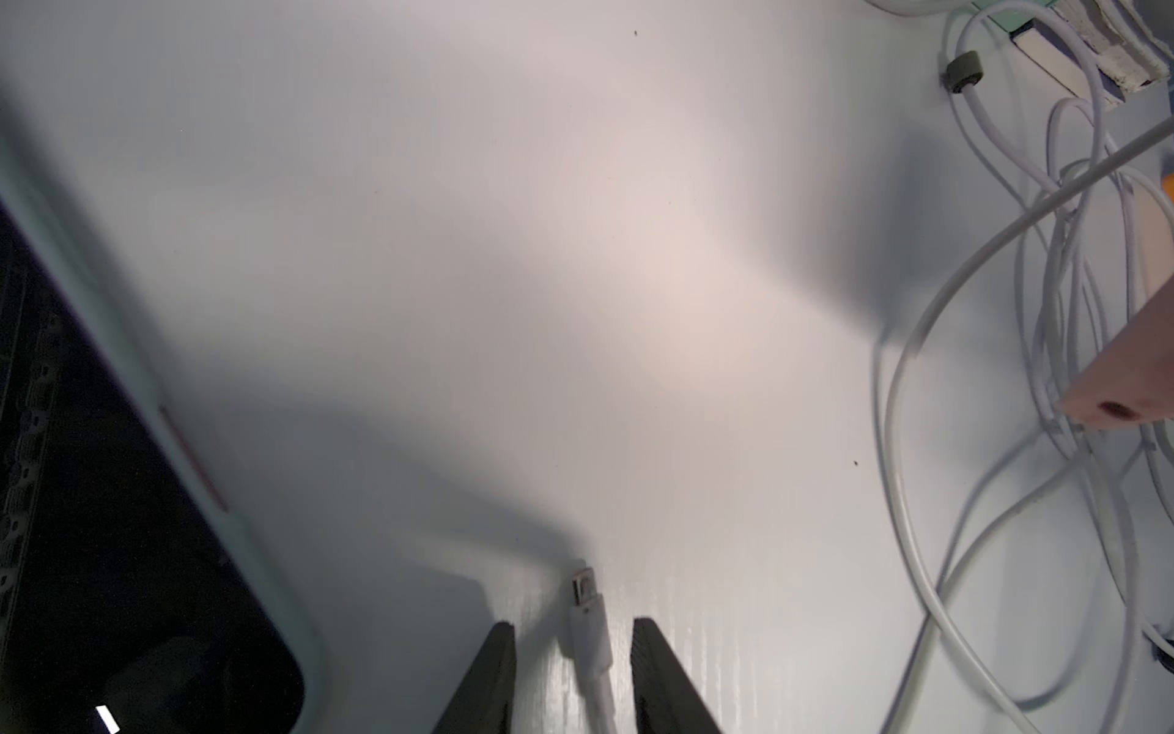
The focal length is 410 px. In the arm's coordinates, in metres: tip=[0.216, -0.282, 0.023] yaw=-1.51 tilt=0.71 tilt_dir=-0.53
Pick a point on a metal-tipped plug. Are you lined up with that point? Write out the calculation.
Metal-tipped plug: pixel (582, 588)
Going straight down, the gripper lands at: (559, 610)
Offset right in the image: about 0.006 m
Offset up in the image: about 0.005 m
Image right, in the arm's axes = (cos(yaw), sin(yaw)) = (cos(-1.51), sin(-1.51)) = (0.061, -0.998)
Image up, in the arm's axes = (-sin(yaw), cos(yaw)) = (0.998, 0.061)
Move = offset right * image right + offset up * image up = 0.006 * (0.061, -0.998) + 0.005 * (0.998, 0.061) = (0.005, -0.006) m
Goal = tip + move = (0.216, -0.282) + (0.005, -0.006) = (0.221, -0.288) m
Distance to move = sqrt(0.005^2 + (-0.006)^2) = 0.008 m
Lined up (within 0.02 m)? 0.008 < 0.02, so yes
